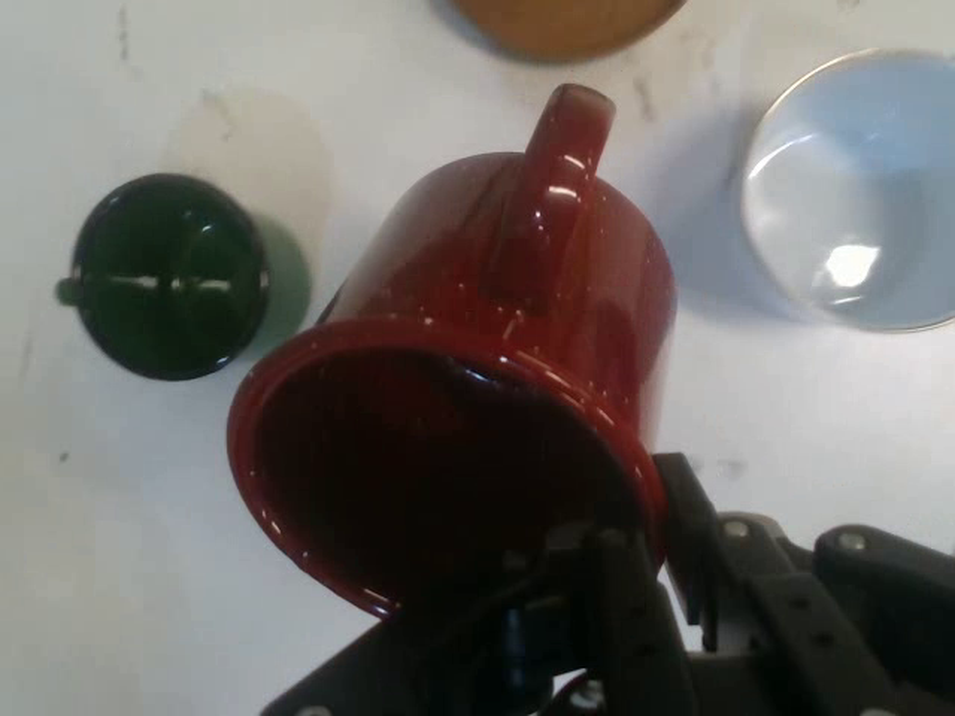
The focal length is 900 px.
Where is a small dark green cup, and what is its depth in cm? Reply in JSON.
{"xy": [172, 276], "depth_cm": 43.5}
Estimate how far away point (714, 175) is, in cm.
41.2
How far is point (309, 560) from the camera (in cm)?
19.8
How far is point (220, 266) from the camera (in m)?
0.438
